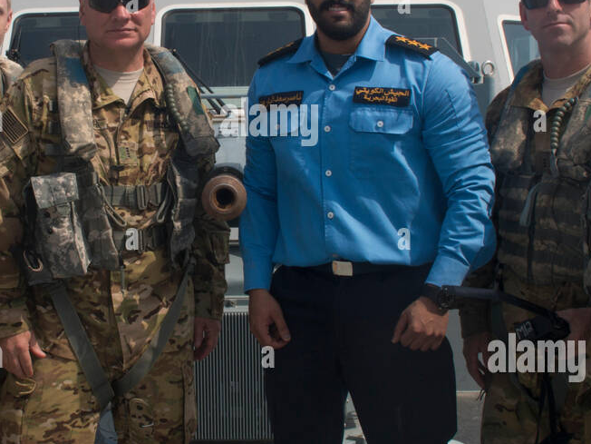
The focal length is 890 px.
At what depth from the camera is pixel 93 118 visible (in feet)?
8.22

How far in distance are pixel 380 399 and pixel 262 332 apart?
36cm

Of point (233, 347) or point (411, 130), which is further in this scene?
point (233, 347)

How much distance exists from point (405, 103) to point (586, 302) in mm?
753

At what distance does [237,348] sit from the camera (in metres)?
2.89

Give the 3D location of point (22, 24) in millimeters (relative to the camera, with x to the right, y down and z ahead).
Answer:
(-1288, -926, 4092)

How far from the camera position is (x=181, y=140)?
8.52 feet

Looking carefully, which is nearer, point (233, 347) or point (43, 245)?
point (43, 245)

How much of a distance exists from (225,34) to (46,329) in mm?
2079

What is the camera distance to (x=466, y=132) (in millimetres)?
2408

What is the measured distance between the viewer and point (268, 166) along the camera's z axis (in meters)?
2.56

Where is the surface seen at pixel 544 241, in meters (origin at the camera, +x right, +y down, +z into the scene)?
(0.70, 0.05, 2.53)

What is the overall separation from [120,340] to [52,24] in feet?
7.00

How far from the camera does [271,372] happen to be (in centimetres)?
251

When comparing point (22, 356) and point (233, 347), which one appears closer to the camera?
point (22, 356)

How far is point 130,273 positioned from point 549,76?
1386mm

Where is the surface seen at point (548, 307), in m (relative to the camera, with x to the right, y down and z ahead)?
(0.72, 0.24, 2.58)

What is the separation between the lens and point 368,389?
7.91ft

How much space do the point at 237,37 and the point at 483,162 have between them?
2055 mm

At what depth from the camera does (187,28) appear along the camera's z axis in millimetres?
4193

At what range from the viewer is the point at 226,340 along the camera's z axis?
2.88 metres
